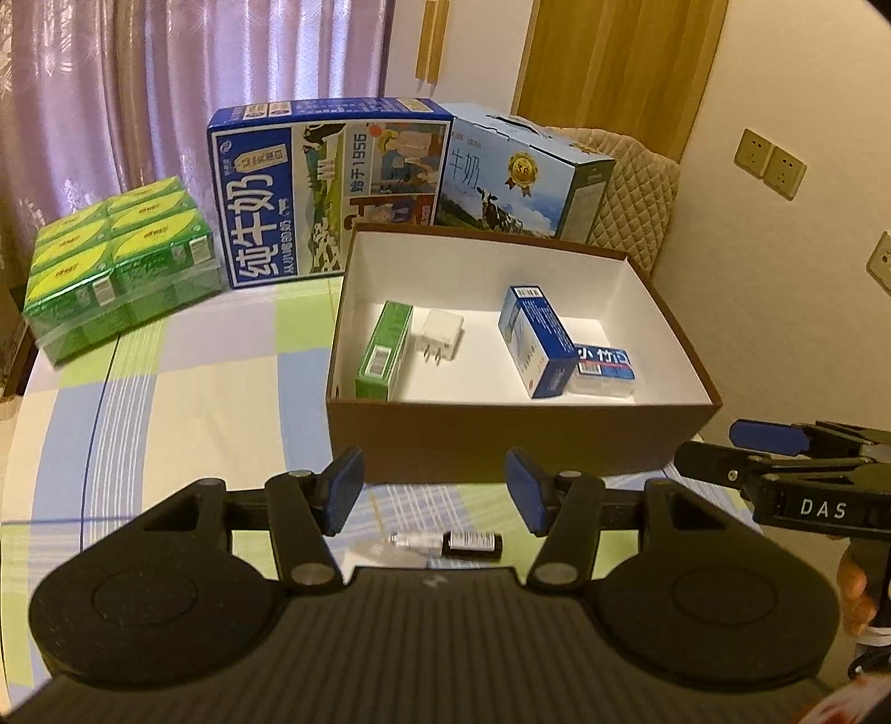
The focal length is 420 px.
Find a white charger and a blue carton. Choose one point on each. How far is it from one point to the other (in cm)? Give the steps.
White charger: pixel (440, 337), depth ~ 45.8 cm
Blue carton: pixel (537, 348), depth ~ 41.7 cm
Gap in the image plane ~ 10.0 cm
Depth gap = 45.8 - 41.7 = 4.1 cm
Straight-line distance = sqrt(gap in the image plane**2 + depth gap**2) = sqrt(10.0**2 + 4.1**2) = 10.8 cm
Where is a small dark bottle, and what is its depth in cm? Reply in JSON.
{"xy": [470, 542], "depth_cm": 30.4}
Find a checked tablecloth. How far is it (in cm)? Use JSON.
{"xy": [194, 401], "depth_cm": 38.0}
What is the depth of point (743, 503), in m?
0.366
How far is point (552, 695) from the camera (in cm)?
3.6
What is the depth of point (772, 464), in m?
0.129
